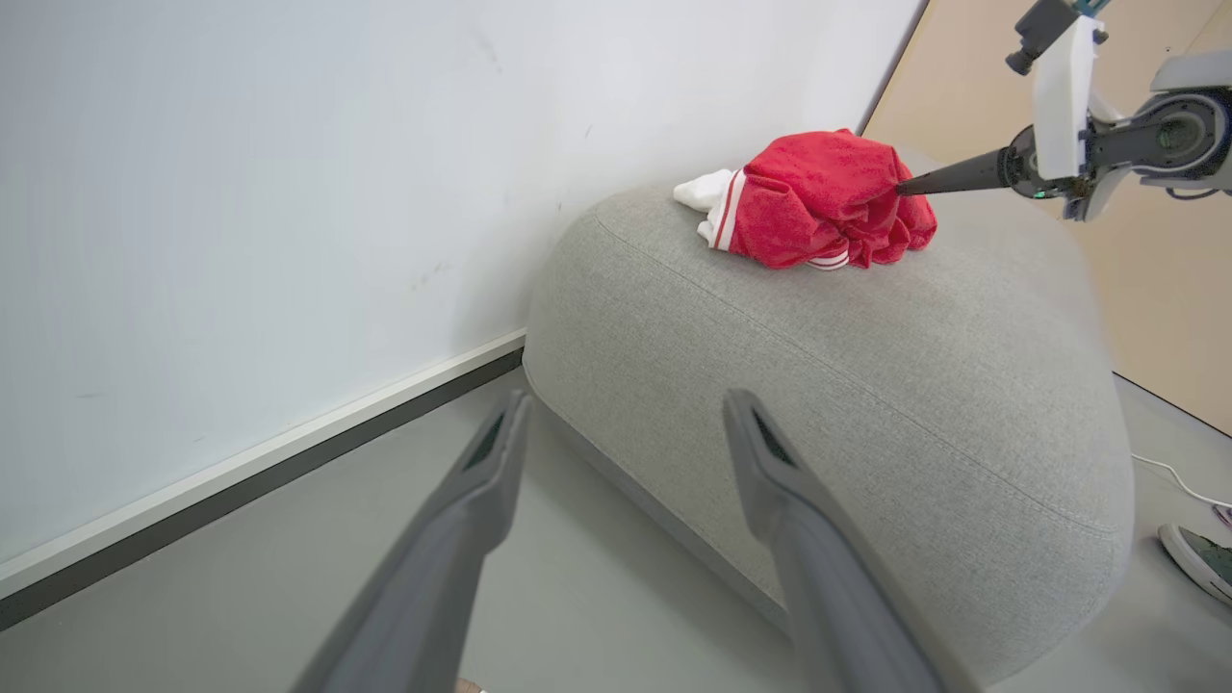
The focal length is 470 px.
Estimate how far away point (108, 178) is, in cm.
27.1
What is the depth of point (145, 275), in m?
0.314
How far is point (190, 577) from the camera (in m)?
0.424
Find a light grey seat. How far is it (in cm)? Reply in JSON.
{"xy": [926, 369], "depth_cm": 35.7}
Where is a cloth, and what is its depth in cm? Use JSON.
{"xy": [810, 208], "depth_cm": 37.2}
